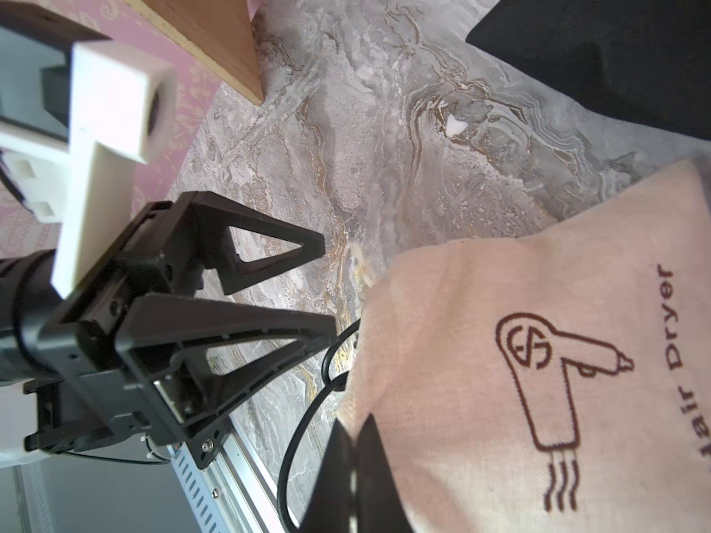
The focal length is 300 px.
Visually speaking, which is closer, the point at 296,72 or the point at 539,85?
the point at 539,85

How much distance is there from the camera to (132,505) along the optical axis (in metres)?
0.429

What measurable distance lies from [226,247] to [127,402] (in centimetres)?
9.4

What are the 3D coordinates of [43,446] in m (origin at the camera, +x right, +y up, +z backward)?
(-0.275, -0.148, -0.260)

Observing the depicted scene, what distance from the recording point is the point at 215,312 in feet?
0.384

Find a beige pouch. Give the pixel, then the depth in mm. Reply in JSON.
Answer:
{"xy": [569, 368], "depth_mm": 130}

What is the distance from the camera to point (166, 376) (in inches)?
4.48

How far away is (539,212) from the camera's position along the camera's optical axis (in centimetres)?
24.1

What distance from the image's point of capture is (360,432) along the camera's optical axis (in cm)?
8.3

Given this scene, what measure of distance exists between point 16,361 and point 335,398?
23.6 centimetres

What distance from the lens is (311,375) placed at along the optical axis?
1.061 ft

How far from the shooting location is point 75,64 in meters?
0.086

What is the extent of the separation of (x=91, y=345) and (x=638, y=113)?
0.307m

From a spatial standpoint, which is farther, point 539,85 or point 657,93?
point 539,85

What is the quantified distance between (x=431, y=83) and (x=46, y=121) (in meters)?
0.297

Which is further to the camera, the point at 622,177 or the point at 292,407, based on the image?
the point at 292,407

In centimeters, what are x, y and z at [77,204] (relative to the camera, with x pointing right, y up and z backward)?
(-10.1, 2.1, -10.6)

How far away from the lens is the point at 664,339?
0.150 metres
